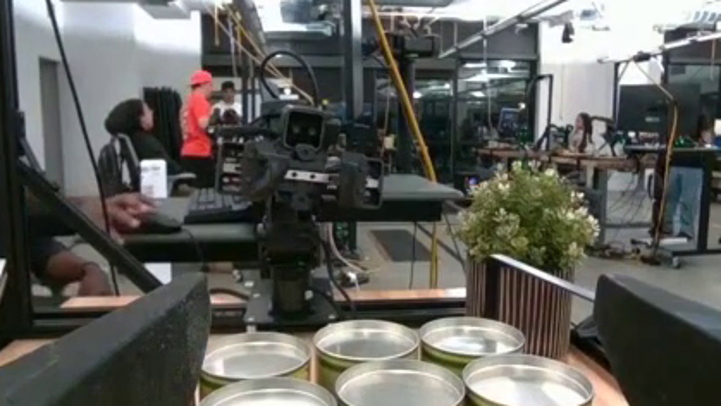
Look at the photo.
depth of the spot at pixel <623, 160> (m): 4.2
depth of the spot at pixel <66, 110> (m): 4.8
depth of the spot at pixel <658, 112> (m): 4.2
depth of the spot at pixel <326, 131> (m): 0.6
